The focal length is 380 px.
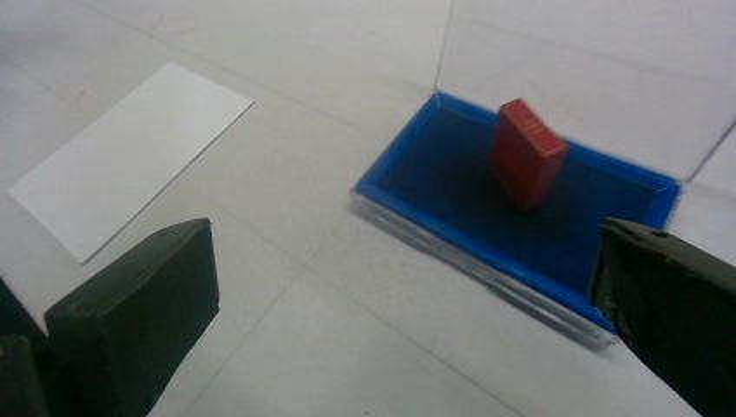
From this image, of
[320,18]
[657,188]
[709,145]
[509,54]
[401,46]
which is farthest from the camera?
[320,18]

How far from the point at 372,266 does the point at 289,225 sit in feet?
0.18

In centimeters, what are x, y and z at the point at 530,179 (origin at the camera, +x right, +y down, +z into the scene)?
(7.0, -1.2, 16.1)

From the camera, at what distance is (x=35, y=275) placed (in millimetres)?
223

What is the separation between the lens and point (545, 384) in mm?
155

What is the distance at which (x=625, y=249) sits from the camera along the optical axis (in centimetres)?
7.8

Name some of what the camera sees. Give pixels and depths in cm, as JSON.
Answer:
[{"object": "shallow blue tray", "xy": [408, 160], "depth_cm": 20.6}, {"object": "small red block", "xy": [526, 152], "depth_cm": 15.4}, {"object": "white paper sheet", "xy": [131, 157], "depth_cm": 26.2}]

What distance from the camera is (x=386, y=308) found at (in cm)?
18.1

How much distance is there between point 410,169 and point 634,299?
135 millimetres

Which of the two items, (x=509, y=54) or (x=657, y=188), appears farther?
(x=509, y=54)

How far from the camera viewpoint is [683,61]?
23.3cm

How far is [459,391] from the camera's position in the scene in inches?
6.22

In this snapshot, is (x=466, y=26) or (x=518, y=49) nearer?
(x=518, y=49)

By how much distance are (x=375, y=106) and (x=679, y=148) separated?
6.86 inches

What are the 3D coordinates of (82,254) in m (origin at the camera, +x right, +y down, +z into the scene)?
(-0.171, 0.028, 0.225)

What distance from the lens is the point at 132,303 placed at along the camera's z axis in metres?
0.06

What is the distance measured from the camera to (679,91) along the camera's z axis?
222 mm

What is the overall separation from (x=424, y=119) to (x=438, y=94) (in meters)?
0.02
